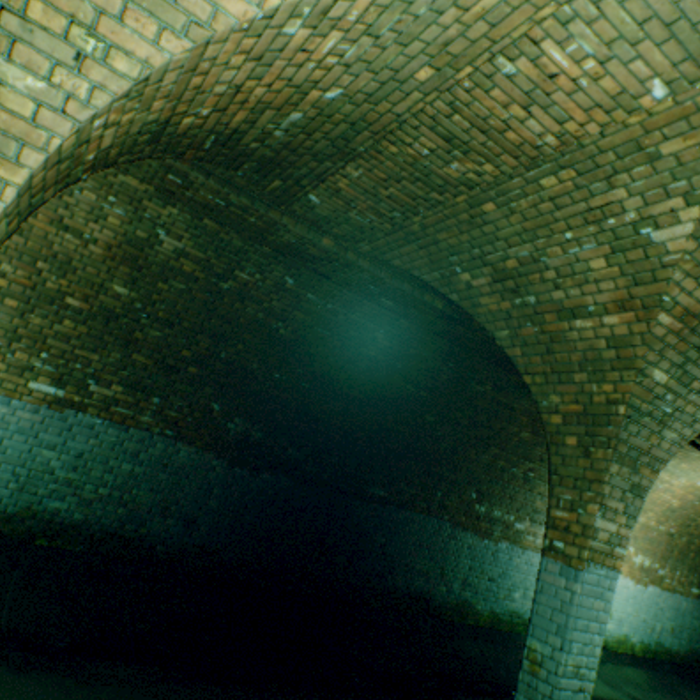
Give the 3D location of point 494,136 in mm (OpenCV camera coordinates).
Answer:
(979, -1415, 3831)

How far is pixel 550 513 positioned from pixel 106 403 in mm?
5586

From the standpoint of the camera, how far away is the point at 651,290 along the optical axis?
3971 millimetres

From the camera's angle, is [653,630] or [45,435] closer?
[45,435]

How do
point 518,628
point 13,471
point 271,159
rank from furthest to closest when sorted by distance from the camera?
point 518,628
point 13,471
point 271,159

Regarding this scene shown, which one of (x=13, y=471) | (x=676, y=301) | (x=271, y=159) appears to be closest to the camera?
(x=676, y=301)

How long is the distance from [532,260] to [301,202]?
7.54 feet

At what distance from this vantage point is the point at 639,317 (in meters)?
4.13

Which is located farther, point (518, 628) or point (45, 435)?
point (518, 628)

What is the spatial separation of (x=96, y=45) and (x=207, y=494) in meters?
6.39

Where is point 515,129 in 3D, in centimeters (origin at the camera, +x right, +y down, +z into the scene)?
(108, -142, 370)

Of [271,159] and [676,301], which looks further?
[271,159]

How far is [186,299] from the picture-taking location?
7502mm

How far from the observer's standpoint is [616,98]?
3190 millimetres

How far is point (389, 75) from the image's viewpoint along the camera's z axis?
3.50 meters

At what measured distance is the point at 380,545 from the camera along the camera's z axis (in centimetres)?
923

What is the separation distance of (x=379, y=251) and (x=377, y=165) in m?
1.49

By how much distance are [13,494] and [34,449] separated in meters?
0.55

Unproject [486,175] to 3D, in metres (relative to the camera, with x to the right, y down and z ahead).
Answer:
(1.04, -1.29, 4.25)

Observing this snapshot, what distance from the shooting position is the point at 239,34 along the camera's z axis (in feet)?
9.12

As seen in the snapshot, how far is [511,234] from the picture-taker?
4639mm

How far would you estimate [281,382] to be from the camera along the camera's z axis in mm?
8365

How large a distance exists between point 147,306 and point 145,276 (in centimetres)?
41
